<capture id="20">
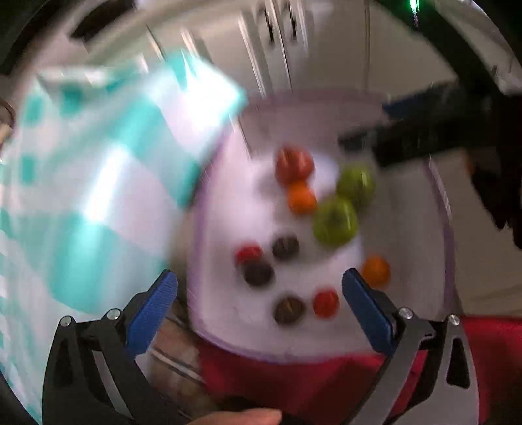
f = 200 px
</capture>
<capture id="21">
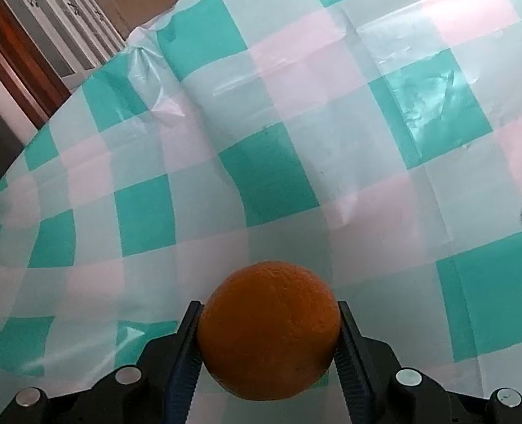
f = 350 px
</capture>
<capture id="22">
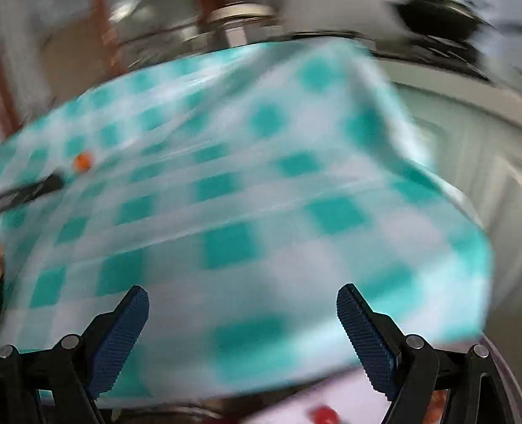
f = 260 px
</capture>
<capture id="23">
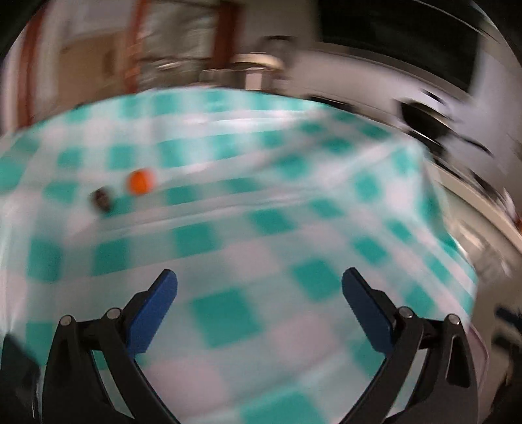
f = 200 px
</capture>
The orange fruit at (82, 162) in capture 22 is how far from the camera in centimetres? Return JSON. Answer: {"value_cm": 50.8}
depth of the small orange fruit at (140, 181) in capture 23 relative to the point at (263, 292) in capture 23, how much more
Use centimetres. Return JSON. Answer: {"value_cm": 8.6}
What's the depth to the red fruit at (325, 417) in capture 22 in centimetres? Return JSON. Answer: {"value_cm": 26.5}
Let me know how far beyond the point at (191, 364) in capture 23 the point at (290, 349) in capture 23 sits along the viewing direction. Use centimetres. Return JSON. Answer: {"value_cm": 2.3}
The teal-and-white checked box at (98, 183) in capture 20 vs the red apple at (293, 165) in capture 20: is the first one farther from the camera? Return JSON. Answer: {"value": false}
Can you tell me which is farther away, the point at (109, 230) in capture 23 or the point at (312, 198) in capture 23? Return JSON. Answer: {"value": "point at (312, 198) in capture 23"}
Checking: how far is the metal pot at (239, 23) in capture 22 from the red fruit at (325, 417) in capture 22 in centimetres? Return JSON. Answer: {"value_cm": 131.6}
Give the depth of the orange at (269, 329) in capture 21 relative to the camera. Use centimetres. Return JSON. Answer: {"value_cm": 9.1}
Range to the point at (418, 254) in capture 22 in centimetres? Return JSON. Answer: {"value_cm": 21.5}
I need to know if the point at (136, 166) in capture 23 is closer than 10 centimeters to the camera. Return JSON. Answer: {"value": false}
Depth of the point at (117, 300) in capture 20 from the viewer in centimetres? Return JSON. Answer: {"value_cm": 10.3}
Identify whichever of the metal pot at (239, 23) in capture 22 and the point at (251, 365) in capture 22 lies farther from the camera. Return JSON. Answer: {"value": "metal pot at (239, 23) in capture 22"}
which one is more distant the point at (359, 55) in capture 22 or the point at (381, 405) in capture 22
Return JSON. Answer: {"value": "point at (359, 55) in capture 22"}
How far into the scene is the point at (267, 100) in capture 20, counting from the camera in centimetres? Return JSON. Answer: {"value_cm": 24.9}
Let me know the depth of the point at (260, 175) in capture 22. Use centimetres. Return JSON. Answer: {"value_cm": 36.7}
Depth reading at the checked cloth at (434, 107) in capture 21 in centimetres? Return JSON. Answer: {"value_cm": 17.0}
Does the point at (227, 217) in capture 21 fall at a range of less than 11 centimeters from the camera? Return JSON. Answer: {"value": false}
